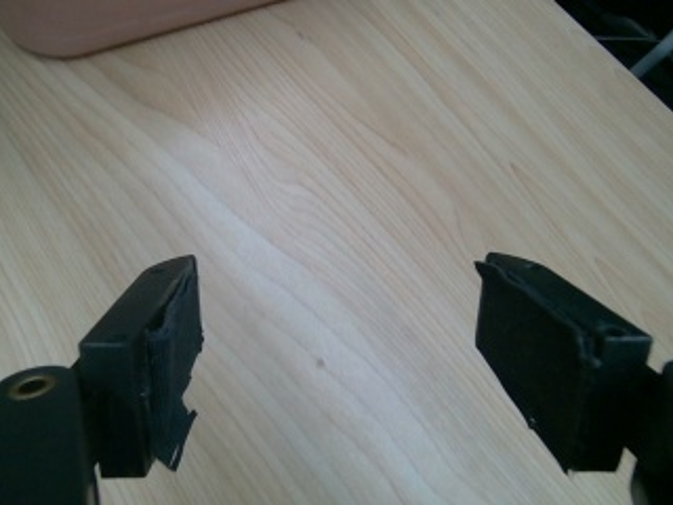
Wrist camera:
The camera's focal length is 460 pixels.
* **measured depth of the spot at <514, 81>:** 33.9cm.
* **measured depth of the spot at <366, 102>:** 28.4cm.
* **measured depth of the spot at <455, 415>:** 21.5cm.
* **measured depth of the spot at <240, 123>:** 24.7cm.
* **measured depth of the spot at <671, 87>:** 165.9cm.
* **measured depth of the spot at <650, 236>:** 31.0cm.
